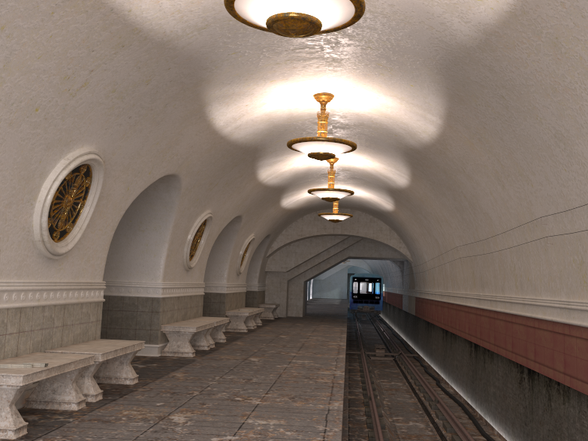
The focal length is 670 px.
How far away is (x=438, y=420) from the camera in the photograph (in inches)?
468

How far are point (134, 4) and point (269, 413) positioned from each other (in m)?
4.06

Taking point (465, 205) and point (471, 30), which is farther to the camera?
point (465, 205)

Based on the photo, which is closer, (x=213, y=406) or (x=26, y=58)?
(x=26, y=58)

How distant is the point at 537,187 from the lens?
7.52m

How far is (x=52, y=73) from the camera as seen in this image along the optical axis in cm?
562

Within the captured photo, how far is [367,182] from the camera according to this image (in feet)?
55.5

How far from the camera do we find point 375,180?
53.0 feet

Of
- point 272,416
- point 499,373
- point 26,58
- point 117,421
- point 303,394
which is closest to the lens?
point 26,58

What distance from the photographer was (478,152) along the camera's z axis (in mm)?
8766

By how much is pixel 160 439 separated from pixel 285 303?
65.3 ft

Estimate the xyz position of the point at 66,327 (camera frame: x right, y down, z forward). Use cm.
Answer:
(-256, 121, 759)

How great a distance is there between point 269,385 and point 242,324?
887 cm

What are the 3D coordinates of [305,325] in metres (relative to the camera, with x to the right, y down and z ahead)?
(0.35, 3.26, 20.76)

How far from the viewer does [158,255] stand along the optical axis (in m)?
11.4

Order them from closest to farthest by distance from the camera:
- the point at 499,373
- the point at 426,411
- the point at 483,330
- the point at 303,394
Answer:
the point at 303,394
the point at 499,373
the point at 483,330
the point at 426,411

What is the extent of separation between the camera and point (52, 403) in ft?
21.6

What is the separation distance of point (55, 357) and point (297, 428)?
245 cm

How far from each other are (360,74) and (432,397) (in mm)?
7889

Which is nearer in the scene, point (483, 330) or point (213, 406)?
point (213, 406)

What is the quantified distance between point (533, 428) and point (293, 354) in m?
4.70

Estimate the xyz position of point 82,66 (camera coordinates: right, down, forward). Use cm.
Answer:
(-187, -136, 588)

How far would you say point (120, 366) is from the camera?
8.30 meters
